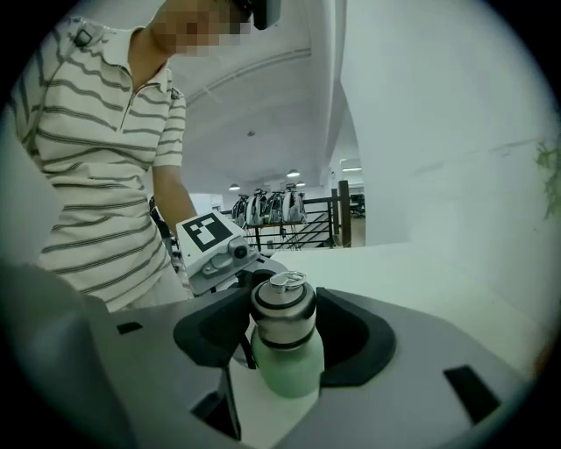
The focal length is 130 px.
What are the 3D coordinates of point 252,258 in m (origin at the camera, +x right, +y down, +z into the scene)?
(-0.039, 0.048, 0.176)

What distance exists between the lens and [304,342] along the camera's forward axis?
0.089 metres

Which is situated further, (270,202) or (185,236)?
(270,202)

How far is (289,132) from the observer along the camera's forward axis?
3357 mm

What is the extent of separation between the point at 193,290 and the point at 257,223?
165.0 centimetres

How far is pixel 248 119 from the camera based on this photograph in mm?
2747

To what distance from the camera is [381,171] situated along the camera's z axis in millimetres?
640

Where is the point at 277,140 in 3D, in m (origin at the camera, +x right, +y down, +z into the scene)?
(-0.103, -2.493, 3.603)

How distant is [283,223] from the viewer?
5.695 ft

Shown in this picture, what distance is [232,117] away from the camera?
2603 mm

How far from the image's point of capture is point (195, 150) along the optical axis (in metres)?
3.302

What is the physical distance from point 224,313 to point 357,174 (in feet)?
17.995

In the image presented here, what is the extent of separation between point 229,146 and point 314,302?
14.532 ft

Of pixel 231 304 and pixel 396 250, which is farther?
pixel 396 250

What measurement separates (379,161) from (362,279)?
0.739 metres

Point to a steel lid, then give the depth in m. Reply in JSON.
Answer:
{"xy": [284, 309], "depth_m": 0.088}

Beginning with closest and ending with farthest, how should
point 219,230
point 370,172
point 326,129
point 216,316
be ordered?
point 216,316 < point 219,230 < point 370,172 < point 326,129

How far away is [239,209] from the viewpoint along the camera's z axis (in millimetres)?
1867
